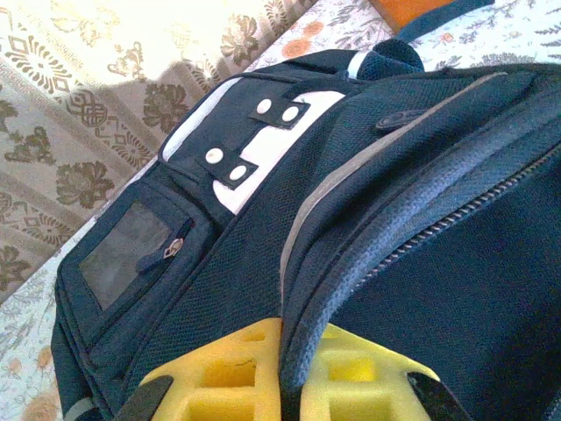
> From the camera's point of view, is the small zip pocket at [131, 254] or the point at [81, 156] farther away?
the point at [81, 156]
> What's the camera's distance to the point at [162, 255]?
23.8 cm
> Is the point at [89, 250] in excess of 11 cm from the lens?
yes
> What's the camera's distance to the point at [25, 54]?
32.1 cm
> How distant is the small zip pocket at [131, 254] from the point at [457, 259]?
21.7 cm
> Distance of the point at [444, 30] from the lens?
39.2 cm
